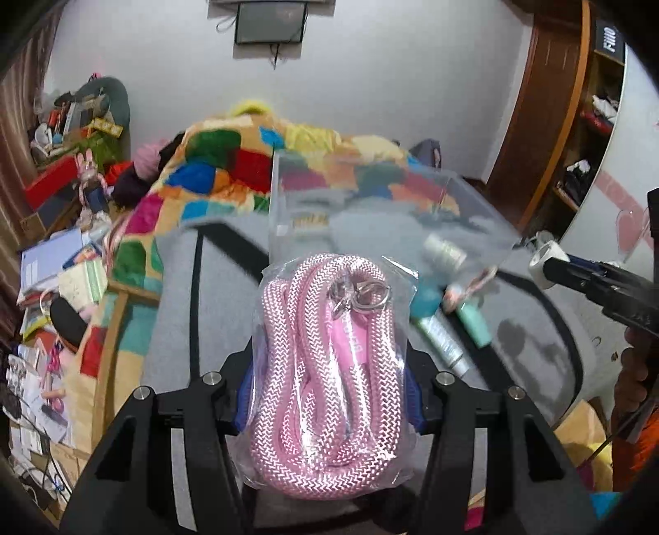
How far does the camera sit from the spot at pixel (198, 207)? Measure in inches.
19.5 inches.
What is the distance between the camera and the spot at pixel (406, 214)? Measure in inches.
13.8 inches.
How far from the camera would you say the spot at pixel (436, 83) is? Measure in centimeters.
139.7 centimeters.
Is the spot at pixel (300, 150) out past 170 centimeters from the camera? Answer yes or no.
No.
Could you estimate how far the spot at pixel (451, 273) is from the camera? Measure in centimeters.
23.2 centimeters.
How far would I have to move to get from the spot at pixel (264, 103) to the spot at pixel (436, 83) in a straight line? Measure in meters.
1.257 meters.
